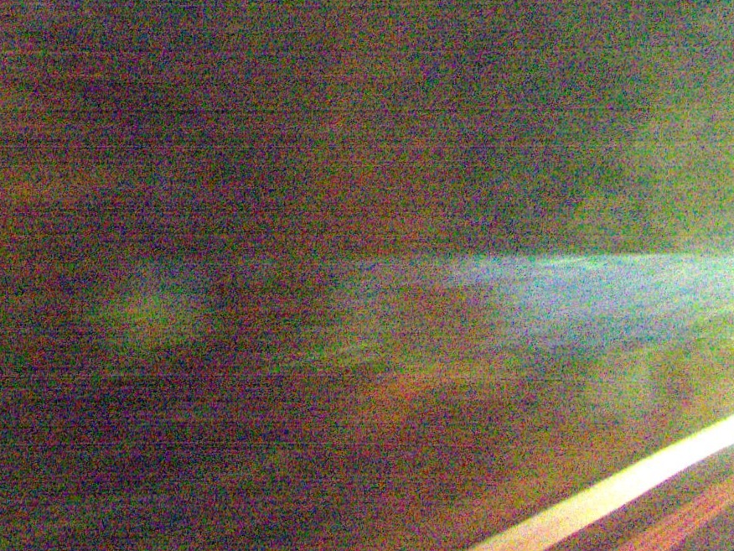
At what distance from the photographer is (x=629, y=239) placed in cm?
2731

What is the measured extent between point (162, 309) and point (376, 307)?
9.52 feet

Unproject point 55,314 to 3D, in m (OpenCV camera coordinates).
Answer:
(-3.84, 0.50, 9.90)

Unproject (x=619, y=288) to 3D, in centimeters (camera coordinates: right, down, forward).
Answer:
(424, 17, 1552)

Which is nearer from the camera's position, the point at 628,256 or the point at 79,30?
the point at 79,30

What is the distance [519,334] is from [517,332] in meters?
0.26

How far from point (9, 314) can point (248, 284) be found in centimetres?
370

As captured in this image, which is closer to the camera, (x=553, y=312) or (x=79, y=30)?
(x=79, y=30)

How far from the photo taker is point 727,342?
866cm

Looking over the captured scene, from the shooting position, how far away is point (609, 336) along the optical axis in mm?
10507

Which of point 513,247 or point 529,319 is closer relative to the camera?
point 529,319

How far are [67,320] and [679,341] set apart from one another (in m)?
7.04

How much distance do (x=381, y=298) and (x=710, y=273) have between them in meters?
12.4

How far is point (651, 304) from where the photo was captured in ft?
44.2

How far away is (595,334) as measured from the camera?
10873 mm

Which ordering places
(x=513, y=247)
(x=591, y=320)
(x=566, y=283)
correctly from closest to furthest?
1. (x=591, y=320)
2. (x=566, y=283)
3. (x=513, y=247)

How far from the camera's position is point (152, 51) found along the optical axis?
588 centimetres

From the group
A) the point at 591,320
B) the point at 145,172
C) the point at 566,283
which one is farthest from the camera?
the point at 566,283

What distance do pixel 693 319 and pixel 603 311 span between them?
1755mm

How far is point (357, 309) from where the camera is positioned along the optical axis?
292 inches

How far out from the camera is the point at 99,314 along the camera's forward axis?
8.68 metres

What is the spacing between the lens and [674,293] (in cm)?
1462

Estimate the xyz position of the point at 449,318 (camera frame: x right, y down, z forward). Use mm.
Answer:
(1113, 557, 12416)
